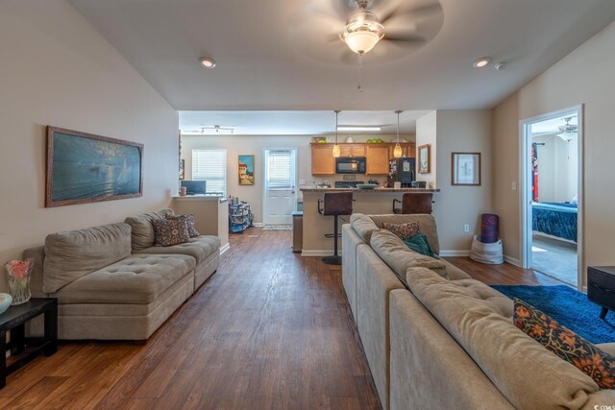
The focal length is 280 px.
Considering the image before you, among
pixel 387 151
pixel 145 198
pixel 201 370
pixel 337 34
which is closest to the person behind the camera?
pixel 201 370

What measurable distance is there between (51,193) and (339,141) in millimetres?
5966

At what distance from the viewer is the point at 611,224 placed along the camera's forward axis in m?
2.82

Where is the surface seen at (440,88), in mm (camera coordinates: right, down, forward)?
(1851, -1617, 3854)

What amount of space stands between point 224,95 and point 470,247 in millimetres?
4536

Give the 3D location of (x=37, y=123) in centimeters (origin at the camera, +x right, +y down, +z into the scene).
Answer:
(-214, -65, 221)

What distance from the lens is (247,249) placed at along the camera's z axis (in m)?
5.03

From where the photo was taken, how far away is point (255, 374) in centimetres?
177

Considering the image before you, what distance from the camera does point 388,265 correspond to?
5.47 ft

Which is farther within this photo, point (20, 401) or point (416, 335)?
point (20, 401)

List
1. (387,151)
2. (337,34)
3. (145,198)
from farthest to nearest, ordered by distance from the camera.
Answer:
(387,151)
(145,198)
(337,34)

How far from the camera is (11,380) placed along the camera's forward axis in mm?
1716

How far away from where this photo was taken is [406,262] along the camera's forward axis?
57.7 inches

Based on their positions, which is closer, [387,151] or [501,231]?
[501,231]

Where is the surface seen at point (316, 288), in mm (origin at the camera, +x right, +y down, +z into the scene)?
(104, 953, 3160)

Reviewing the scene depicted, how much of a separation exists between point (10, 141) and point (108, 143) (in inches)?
39.0

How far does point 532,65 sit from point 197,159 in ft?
23.3

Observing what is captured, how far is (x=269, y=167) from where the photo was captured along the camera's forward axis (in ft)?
24.7

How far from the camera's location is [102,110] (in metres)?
2.91

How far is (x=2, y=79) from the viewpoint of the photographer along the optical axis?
1.94 metres

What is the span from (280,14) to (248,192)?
5353 millimetres

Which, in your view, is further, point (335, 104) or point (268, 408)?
point (335, 104)

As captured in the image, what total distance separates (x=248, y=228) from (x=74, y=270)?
5.11 m
